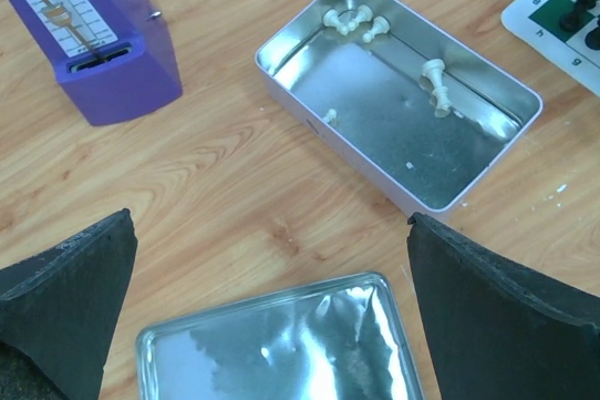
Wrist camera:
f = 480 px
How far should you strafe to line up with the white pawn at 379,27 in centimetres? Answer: 9.0 to the right
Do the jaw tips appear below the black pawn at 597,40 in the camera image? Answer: yes
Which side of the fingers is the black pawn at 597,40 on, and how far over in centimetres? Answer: 25.7 to the right
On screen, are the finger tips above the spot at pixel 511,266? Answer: yes
